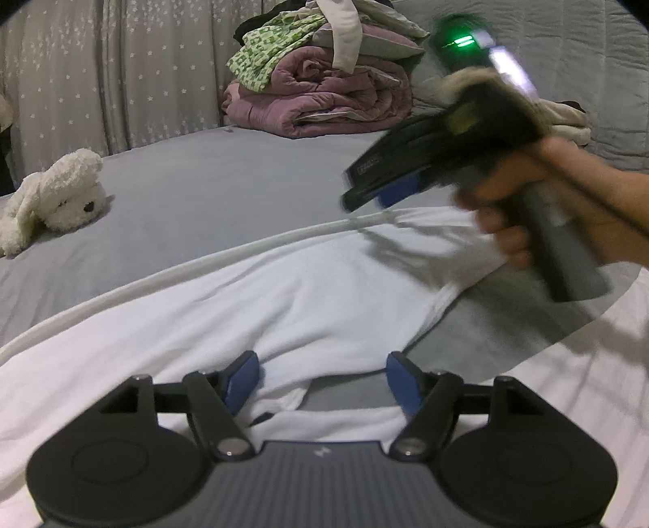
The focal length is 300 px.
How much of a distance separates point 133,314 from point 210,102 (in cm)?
230.7

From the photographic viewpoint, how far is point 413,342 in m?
0.170

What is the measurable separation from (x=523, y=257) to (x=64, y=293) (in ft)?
1.211

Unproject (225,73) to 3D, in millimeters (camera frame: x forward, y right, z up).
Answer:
(1795, -729, 1605)

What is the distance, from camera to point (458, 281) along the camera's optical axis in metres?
0.217

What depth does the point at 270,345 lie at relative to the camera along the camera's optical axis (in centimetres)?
16.0

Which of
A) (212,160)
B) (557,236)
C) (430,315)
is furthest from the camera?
(212,160)

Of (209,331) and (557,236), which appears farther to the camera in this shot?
(209,331)

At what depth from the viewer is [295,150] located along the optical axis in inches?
25.28

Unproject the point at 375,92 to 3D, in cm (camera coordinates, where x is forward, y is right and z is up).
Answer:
(86.0, 17.9, 65.2)

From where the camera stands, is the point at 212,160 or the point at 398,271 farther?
the point at 212,160

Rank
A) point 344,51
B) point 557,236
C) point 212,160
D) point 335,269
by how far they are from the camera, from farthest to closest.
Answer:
1. point 344,51
2. point 212,160
3. point 335,269
4. point 557,236

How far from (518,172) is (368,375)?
0.137 meters

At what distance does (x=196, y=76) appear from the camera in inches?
67.39

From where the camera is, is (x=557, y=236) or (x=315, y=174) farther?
(x=315, y=174)

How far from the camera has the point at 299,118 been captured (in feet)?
2.572

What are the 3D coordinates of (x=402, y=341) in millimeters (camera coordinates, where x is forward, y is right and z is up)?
(169, 47, -32)

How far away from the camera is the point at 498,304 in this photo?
0.195m

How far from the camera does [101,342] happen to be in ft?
0.506

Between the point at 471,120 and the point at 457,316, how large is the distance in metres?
0.123

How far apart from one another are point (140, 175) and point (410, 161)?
63.9cm

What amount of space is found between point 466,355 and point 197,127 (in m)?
2.394

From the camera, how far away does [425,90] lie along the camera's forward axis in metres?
0.856
